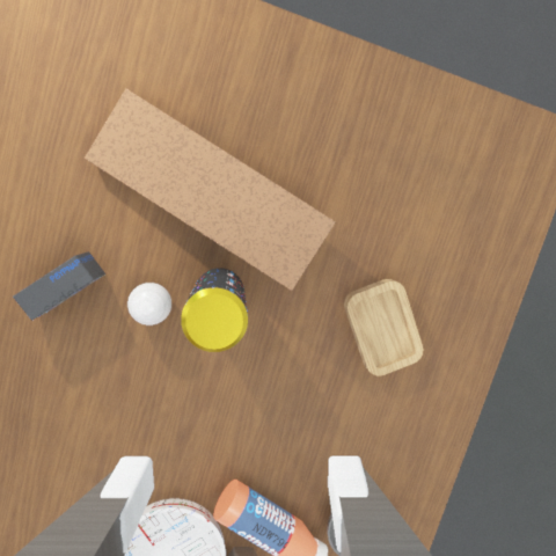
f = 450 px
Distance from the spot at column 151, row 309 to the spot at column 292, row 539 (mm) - 297 mm
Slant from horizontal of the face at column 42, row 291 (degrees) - 0°
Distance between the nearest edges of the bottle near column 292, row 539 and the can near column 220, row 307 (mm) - 186 mm
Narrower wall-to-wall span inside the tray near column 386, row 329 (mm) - 49 mm
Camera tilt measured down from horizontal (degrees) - 80°
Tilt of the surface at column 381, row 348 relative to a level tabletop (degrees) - 0°
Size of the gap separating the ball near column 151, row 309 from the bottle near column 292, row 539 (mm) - 201 mm
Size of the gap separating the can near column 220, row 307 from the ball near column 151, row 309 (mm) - 23 mm
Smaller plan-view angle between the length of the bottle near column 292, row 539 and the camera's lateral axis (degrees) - 37°
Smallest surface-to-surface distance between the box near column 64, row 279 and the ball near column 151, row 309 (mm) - 34 mm
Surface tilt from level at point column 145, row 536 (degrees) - 0°
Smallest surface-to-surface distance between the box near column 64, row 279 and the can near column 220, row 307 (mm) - 93 mm
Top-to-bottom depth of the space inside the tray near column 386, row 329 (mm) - 8 mm
